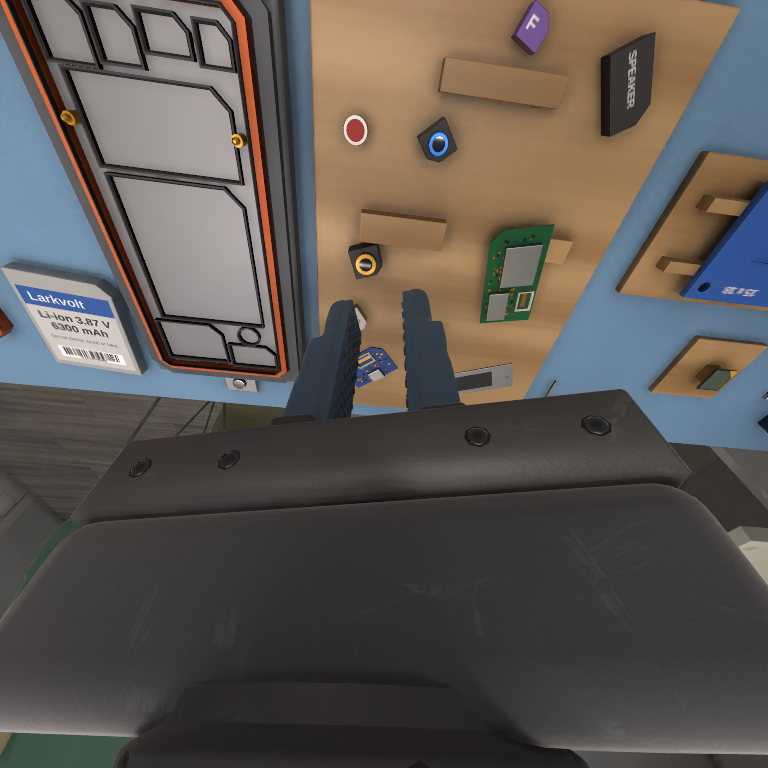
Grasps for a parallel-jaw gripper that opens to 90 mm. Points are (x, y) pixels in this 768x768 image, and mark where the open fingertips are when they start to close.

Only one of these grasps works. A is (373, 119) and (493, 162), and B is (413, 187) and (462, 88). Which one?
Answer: A

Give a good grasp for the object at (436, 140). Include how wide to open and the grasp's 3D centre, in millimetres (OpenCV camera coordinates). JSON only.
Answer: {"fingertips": [[386, 107], [481, 169]], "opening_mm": 50, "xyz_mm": [24, -109, 144]}

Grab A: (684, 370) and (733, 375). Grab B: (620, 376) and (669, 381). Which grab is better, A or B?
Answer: A

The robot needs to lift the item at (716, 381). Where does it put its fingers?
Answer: [[693, 405], [725, 334]]

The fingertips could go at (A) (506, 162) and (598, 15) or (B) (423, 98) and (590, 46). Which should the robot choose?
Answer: A

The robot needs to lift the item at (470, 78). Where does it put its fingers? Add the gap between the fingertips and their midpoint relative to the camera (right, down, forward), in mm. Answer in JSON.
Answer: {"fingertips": [[421, 61], [576, 97]], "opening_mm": 66, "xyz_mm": [48, -124, 131]}

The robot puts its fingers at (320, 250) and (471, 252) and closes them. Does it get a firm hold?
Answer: Yes

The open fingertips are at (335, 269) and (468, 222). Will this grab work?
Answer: Yes

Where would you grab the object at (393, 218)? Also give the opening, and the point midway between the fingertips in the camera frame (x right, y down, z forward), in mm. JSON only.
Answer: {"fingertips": [[371, 292], [382, 185]], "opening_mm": 56, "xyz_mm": [-4, -76, 174]}

